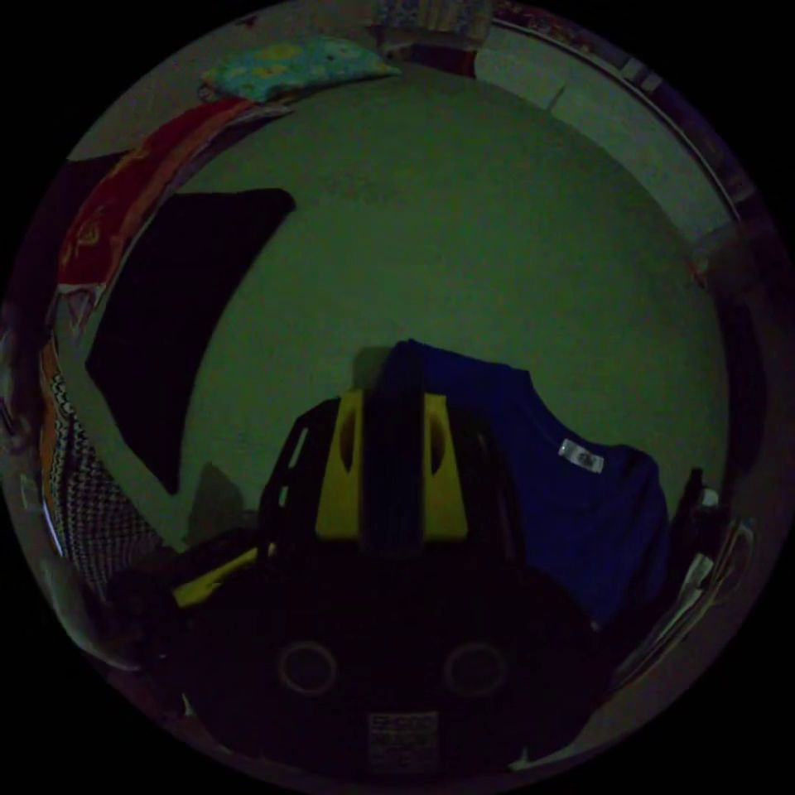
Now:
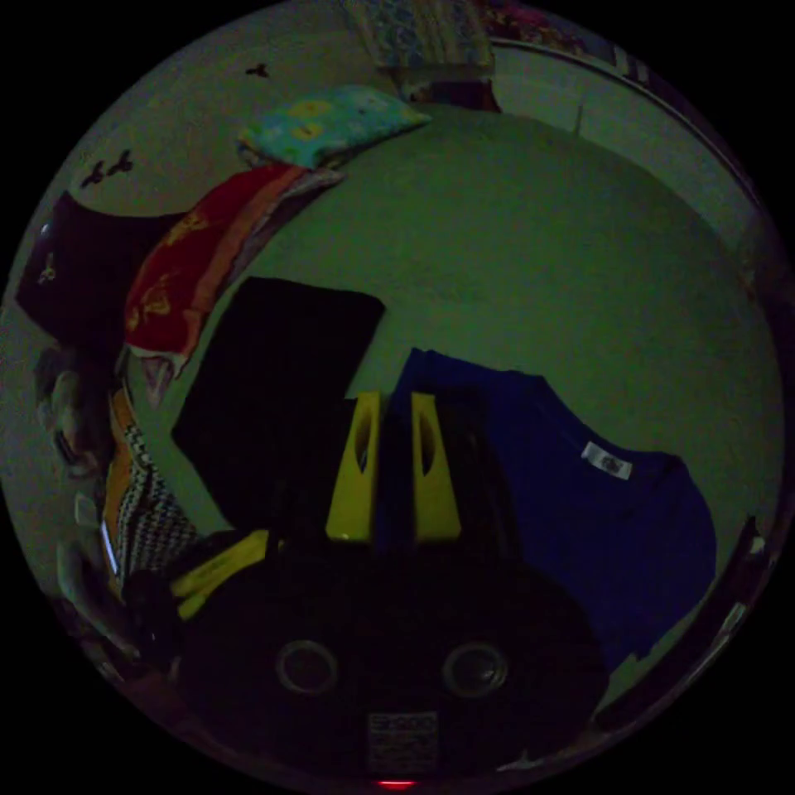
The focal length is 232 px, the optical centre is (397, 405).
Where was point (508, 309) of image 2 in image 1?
[427, 200]
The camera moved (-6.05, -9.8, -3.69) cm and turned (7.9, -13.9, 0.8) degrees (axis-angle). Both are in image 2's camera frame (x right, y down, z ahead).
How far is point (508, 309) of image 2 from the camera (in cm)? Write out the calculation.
Match in image 1: (427, 200)
Lens distortion: too large to triangulate
Depth ≈ 28.6 cm
